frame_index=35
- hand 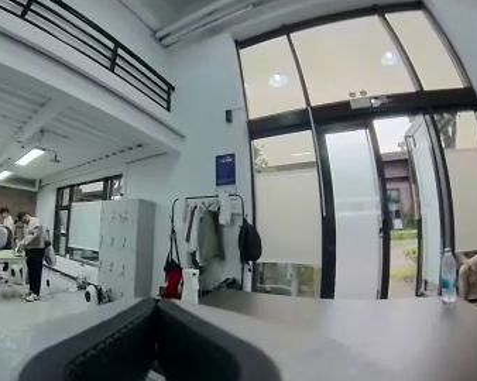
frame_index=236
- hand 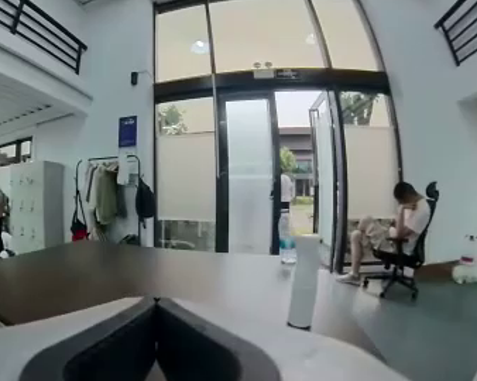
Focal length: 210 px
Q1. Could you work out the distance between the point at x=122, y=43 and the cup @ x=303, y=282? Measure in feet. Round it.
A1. 12 ft

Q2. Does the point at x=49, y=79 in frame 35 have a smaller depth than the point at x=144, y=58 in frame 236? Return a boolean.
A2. true

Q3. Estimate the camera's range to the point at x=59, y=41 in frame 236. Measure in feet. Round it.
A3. 7 ft

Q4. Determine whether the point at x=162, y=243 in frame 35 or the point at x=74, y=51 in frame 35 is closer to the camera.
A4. the point at x=74, y=51 in frame 35

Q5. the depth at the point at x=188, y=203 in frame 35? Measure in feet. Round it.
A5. 9 ft

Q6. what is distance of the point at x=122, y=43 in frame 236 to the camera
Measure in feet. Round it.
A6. 9 ft

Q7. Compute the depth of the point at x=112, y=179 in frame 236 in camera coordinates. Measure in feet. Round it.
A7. 7 ft

